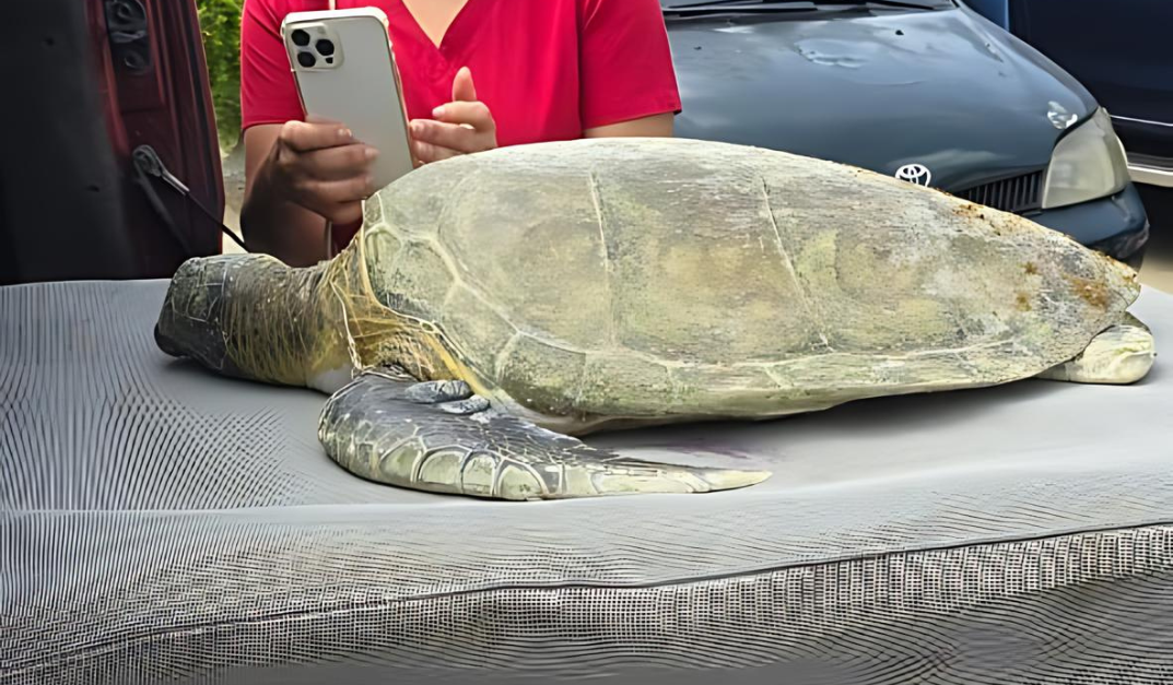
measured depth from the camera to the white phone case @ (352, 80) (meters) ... 1.48
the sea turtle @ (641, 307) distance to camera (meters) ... 1.32
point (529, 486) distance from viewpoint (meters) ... 1.20
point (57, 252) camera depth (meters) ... 1.81
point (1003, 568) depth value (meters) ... 1.06
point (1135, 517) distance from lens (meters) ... 1.07
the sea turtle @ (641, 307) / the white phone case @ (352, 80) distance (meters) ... 0.35
